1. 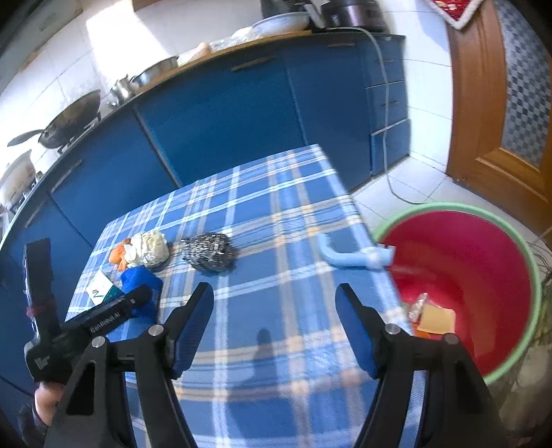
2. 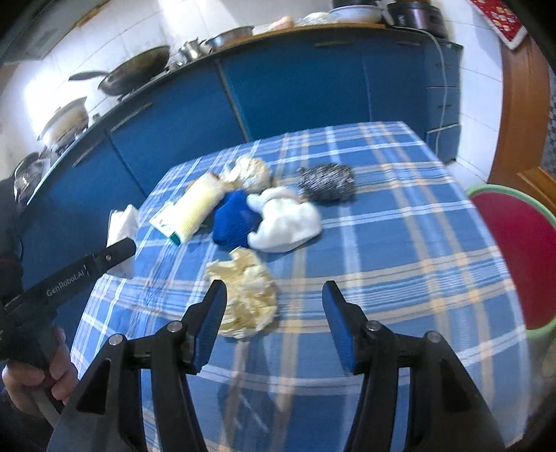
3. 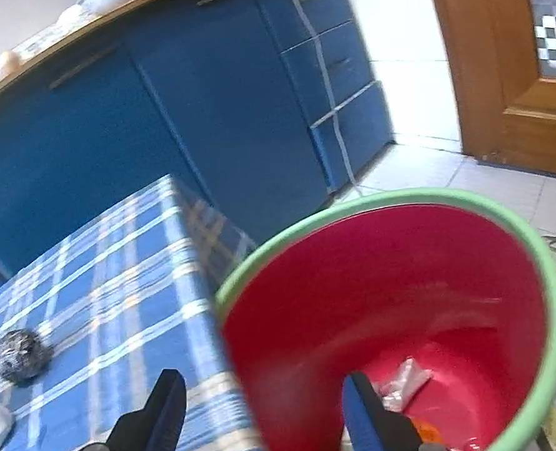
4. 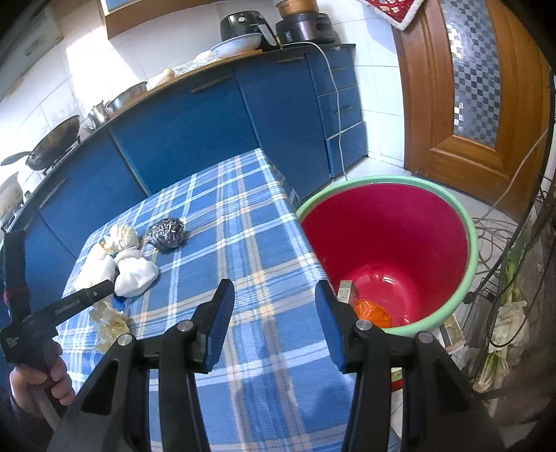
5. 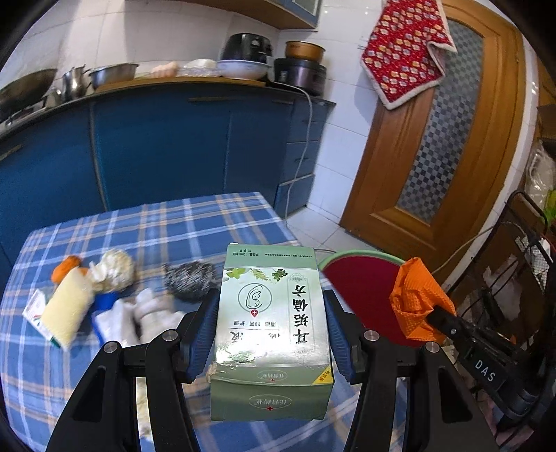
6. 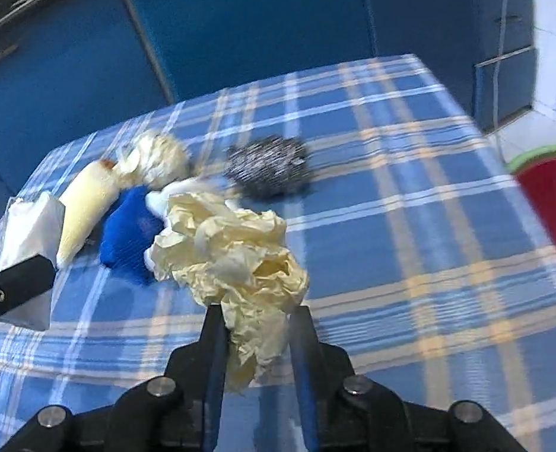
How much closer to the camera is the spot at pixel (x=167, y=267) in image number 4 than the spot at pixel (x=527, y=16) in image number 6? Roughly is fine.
623 mm
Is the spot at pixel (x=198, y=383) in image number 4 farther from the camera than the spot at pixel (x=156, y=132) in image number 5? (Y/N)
N
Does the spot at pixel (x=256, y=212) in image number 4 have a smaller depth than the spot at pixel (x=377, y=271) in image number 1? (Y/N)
N
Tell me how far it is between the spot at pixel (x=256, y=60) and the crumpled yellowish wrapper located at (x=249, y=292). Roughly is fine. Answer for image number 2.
611 mm
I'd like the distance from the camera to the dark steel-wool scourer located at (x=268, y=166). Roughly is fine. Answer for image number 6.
248 mm
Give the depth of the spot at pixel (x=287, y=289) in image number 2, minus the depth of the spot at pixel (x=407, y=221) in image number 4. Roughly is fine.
-133 mm
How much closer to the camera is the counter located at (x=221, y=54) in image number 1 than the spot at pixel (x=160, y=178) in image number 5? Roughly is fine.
130 mm
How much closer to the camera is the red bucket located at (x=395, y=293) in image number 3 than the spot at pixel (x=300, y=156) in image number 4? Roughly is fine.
625 mm
